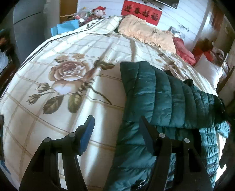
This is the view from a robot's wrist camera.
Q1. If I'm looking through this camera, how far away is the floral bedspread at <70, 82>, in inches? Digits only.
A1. 9.3

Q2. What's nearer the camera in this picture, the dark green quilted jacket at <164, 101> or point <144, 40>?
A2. dark green quilted jacket at <164, 101>

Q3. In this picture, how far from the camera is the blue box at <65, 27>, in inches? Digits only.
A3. 22.2

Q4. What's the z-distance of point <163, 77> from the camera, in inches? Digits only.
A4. 8.8

